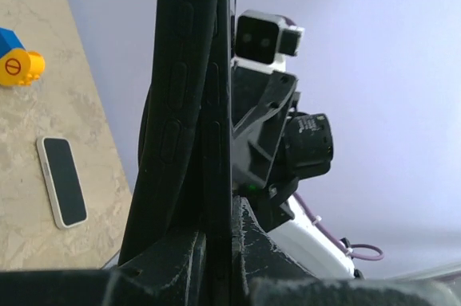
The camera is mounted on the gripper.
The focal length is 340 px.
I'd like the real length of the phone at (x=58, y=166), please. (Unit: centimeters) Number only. 14.9
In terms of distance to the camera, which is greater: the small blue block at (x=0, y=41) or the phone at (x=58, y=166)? phone
